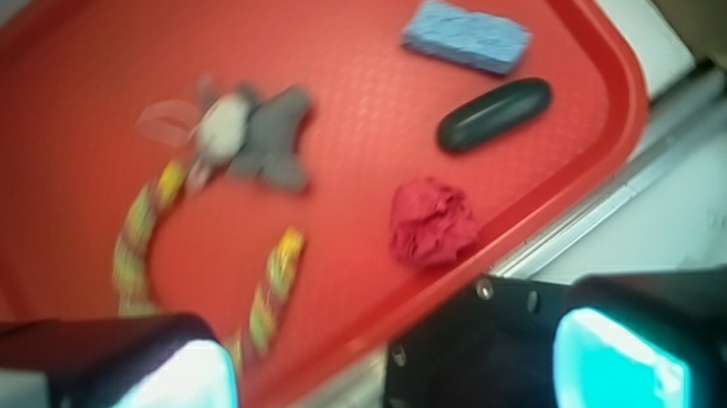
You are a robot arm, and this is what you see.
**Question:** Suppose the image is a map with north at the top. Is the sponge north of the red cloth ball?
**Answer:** Yes.

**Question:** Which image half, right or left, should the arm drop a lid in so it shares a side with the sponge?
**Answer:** Right.

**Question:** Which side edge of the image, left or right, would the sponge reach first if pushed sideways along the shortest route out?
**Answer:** Right.

